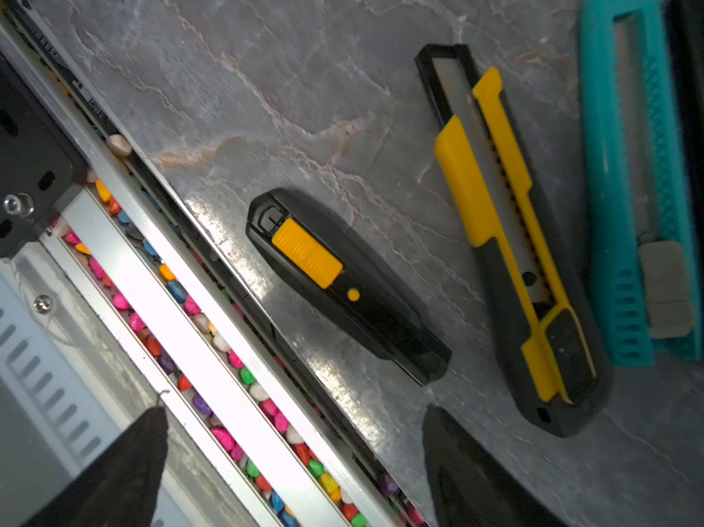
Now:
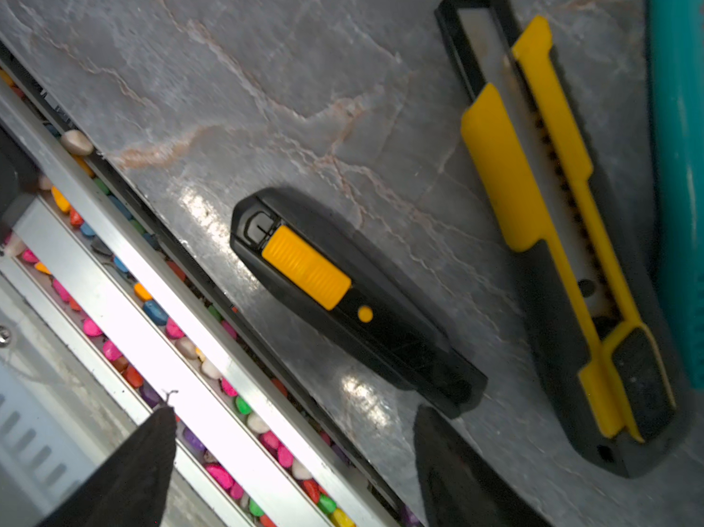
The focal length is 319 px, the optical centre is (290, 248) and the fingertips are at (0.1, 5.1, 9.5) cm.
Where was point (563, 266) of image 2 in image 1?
[509, 259]
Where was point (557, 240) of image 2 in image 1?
[504, 238]
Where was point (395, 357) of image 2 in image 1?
[377, 331]
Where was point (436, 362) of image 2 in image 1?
[410, 337]
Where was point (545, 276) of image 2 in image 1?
[495, 266]
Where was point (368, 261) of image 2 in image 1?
[358, 252]
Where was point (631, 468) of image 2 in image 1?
[564, 427]
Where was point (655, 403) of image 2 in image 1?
[579, 371]
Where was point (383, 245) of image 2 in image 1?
[371, 240]
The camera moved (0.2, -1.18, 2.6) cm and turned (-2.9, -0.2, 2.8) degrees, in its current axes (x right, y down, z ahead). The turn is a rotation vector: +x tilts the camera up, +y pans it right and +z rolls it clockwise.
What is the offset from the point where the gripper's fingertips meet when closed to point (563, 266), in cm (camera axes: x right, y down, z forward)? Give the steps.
In image 1: (509, 259)
Lens distortion: small
Corrected for the turn = (509, 259) rotated by (2.9, 0.2, -2.8) degrees = (511, 232)
Shift in x = 511 - 563 = -52 px
Pixels from centre = 511 - 290 = 221 px
Depth = (focal length · move right - pixels from centre · move ahead) / shift = (319 · 0.2 - 221 · 2.6) / (-52) = (63.8 - 574.6) / (-52) = -510.8 / (-52) = 9.8 cm
Right of the camera = (x - centre x) · depth / focal length = (563 - 290) · 9.8 / 319 = 8.4 cm
Down from the camera = (y - centre y) · depth / focal length = (266 - 248) · 9.8 / 319 = 0.6 cm
From the fingertips = (right, down, depth) - fingertips = (8.4, 0.6, 9.8) - (0.1, 5.1, 9.5) = (8.3, -4.5, 0.3) cm
Would closing now pinch that exact spot? no
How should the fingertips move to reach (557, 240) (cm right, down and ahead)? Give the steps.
In image 1: (504, 238)
Lens distortion: small
Corrected for the turn = (504, 238) rotated by (2.9, 0.2, -2.8) degrees = (505, 211)
Shift in x = 505 - 557 = -52 px
Pixels from centre = 505 - 290 = 215 px
Depth = (focal length · move right - pixels from centre · move ahead) / shift = (319 · 0.2 - 215 · 2.6) / (-52) = (63.8 - 559) / (-52) = -495.2 / (-52) = 9.5 cm
Right of the camera = (x - centre x) · depth / focal length = (557 - 290) · 9.5 / 319 = 8.0 cm
Down from the camera = (y - centre y) · depth / focal length = (240 - 248) · 9.5 / 319 = -0.2 cm
From the fingertips = (right, down, depth) - fingertips = (8.0, -0.2, 9.5) - (0.1, 5.1, 9.5) = (7.9, -5.3, 0.0) cm
Would closing now pinch that exact spot? no
